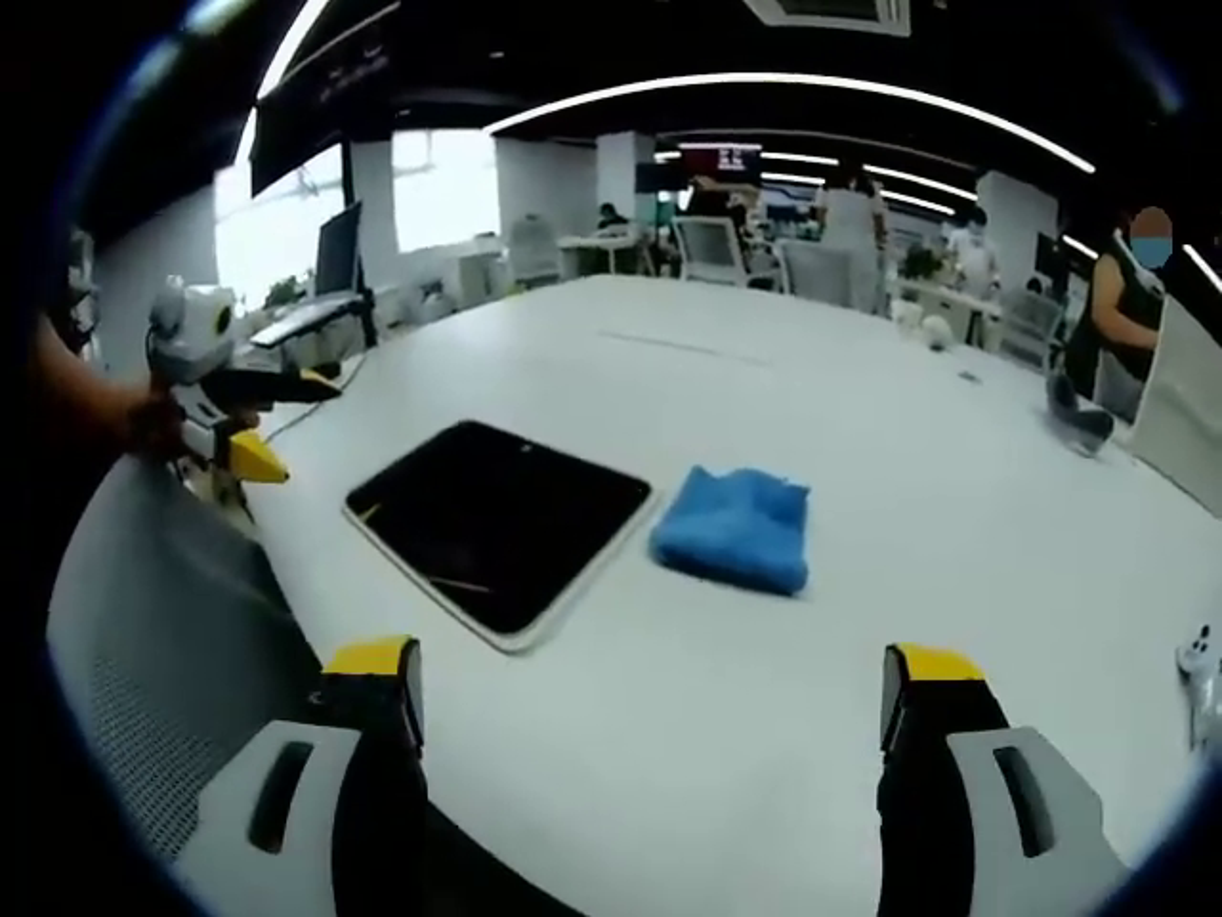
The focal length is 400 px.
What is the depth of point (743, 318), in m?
0.757
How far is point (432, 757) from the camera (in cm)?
13.4
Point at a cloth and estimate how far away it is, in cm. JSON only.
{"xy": [734, 528], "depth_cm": 23.7}
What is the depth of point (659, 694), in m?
0.171
